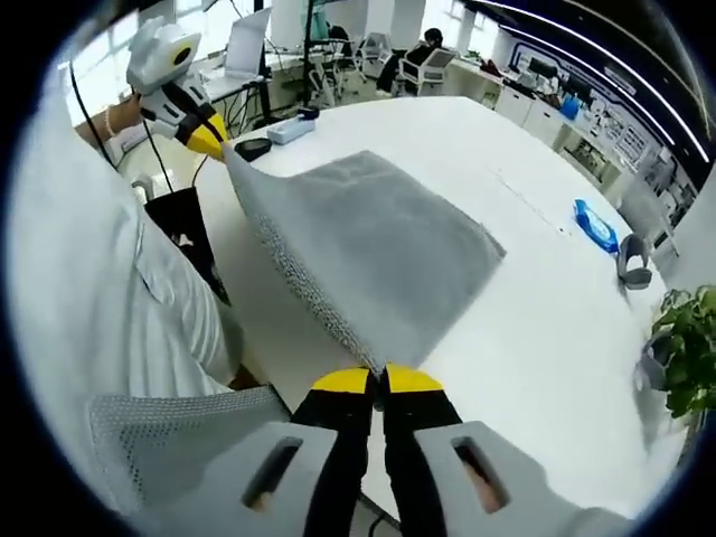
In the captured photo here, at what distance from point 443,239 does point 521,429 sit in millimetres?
298

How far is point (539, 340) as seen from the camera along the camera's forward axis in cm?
26.5

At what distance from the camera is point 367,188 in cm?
38.9

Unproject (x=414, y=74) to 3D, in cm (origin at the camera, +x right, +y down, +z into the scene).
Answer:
(51.4, -217.4, 207.9)

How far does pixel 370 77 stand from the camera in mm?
3120

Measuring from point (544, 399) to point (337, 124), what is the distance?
2.348 feet

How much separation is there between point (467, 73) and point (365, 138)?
11.080 ft

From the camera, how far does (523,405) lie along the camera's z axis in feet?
0.70

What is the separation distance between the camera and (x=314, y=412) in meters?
0.07

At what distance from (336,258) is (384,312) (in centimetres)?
9.2

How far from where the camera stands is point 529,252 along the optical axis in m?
0.35

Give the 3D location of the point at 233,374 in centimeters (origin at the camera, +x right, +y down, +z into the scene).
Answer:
(-26.3, 21.6, 36.0)

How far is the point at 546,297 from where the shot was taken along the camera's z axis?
307 millimetres

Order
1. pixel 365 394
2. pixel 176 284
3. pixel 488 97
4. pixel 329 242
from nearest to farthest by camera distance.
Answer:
pixel 365 394, pixel 176 284, pixel 329 242, pixel 488 97

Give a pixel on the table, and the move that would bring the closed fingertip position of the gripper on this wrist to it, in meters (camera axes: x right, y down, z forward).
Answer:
(526, 336), offset (0.208, 0.050, 0.141)

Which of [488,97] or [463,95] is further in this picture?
[488,97]

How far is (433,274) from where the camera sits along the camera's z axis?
0.31 metres

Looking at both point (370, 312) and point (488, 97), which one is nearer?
point (370, 312)
